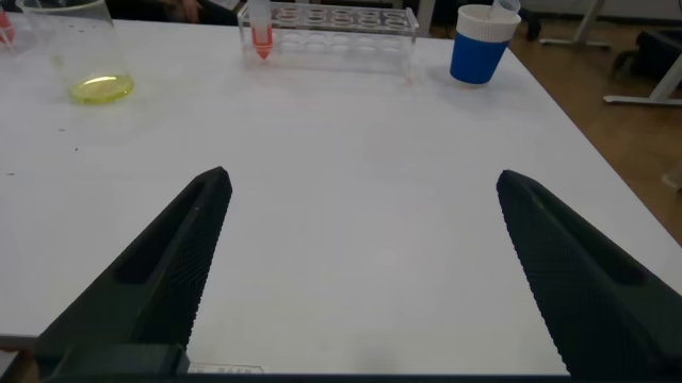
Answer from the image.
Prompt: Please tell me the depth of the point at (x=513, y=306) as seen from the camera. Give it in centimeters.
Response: approx. 25.2 centimeters

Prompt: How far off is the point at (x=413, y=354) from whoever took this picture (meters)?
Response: approx. 0.224 meters

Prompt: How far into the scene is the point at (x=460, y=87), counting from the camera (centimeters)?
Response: approx. 48.9 centimeters

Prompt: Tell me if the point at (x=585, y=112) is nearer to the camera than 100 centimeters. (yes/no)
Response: no

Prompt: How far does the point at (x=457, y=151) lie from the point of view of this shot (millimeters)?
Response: approx. 382 millimeters

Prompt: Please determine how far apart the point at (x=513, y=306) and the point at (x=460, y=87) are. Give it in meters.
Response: approx. 0.337 meters

